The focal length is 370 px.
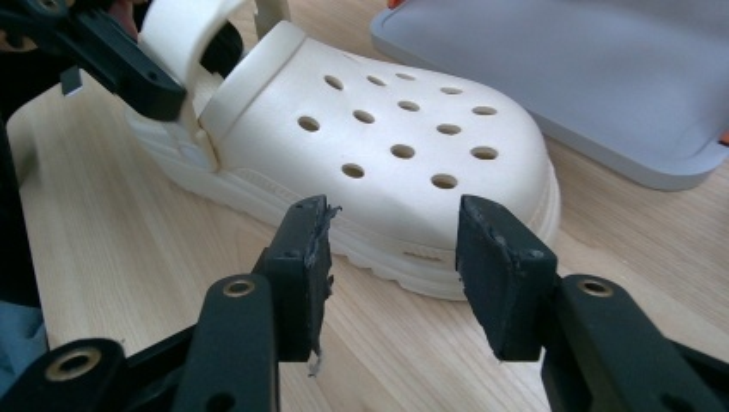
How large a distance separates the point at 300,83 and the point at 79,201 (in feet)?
0.760

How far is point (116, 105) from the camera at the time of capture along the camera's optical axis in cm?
34.1

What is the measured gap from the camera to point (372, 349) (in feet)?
0.576

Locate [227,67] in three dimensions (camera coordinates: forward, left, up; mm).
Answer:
(168, 61, 63)

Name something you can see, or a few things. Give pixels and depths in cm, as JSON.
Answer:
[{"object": "clog", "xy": [387, 129], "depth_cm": 14.8}]

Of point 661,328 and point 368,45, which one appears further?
point 368,45

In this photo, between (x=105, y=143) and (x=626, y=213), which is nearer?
(x=626, y=213)

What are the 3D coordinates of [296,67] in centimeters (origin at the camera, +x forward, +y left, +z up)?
(16.2, 2.9, 6.1)

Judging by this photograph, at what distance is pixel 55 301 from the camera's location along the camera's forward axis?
0.237 m

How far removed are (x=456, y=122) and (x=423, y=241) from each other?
50 millimetres

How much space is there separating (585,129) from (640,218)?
54 millimetres

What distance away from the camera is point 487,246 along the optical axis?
0.081 m

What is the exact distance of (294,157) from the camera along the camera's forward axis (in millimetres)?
150

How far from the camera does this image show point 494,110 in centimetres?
15.9

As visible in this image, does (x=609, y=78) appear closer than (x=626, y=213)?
No

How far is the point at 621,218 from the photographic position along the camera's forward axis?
0.589 ft

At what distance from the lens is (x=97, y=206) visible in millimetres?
275

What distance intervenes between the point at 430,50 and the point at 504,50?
0.050 m
